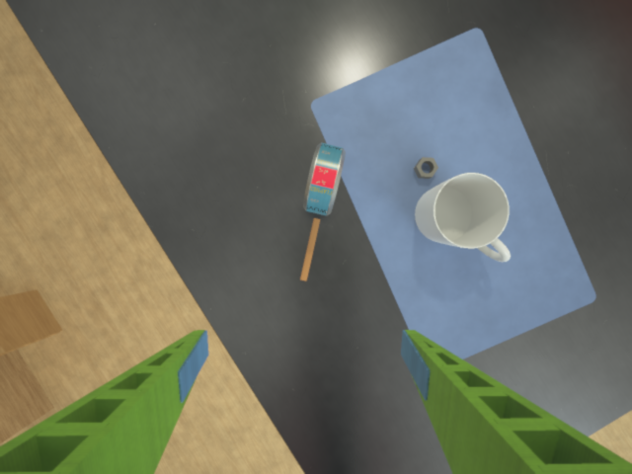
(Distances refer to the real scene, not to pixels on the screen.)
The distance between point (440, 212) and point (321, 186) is 185 millimetres.
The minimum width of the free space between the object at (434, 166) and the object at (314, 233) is 147 millimetres.
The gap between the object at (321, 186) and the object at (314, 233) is 18 millimetres.
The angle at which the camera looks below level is 89 deg.
